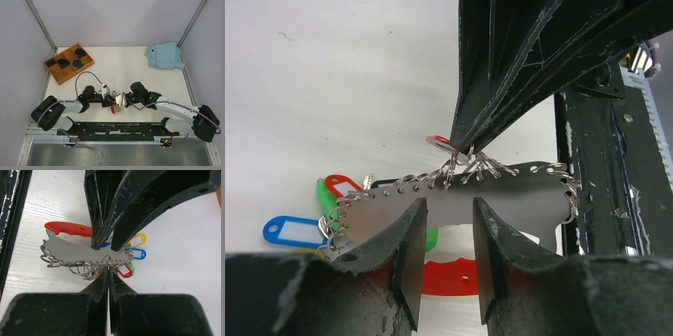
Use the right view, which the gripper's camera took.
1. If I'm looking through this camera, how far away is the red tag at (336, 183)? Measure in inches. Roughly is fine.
9 in
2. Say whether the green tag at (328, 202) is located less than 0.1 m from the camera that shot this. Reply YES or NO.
NO
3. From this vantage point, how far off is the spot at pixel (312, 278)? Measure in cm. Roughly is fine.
3 cm
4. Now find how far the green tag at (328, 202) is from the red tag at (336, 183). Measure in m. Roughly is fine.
0.02 m
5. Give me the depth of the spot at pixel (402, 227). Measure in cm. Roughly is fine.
10 cm
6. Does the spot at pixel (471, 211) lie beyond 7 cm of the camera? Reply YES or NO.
YES
